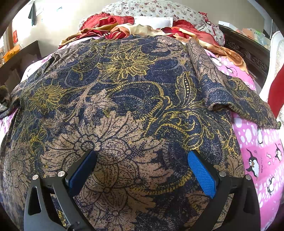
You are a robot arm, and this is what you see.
What's farther from the viewpoint: pixel (113, 162) or the garment near (124, 110)?
A) pixel (113, 162) B) the garment near (124, 110)
B)
Pixel (178, 201) and pixel (155, 64): which is further from the camera?
A) pixel (178, 201) B) pixel (155, 64)
B)
Which of pixel (76, 104) and pixel (214, 97) is the camera farther from?
A) pixel (214, 97) B) pixel (76, 104)
B)
Figure out whether pixel (97, 159) or pixel (193, 100) is nearer the camera.
A) pixel (193, 100) B) pixel (97, 159)
B)
Straight-line distance, the garment near (124, 110) to pixel (155, 64)?
A) 0.098 meters B) 0.137 meters
A)
